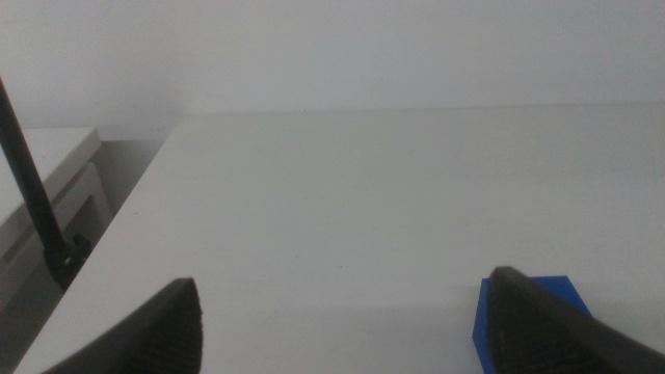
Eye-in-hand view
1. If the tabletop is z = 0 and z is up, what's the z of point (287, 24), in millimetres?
Its height is 117 millimetres.
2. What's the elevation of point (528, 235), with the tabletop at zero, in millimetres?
It's 0 millimetres up.
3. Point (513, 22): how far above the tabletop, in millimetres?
It's 113 millimetres up.
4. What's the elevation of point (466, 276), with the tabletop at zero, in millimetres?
It's 0 millimetres up.
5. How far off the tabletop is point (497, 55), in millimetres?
It's 73 millimetres up.
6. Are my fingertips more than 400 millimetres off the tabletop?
no
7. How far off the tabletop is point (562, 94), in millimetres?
It's 20 millimetres up.
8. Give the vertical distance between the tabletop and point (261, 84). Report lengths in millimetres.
It's 44 millimetres up.
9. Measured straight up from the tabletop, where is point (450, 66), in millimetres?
Its height is 61 millimetres.
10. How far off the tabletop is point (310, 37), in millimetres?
Its height is 101 millimetres.
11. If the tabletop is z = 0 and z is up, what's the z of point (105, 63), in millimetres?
Its height is 75 millimetres.
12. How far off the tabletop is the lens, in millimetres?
The camera is at 250 millimetres.
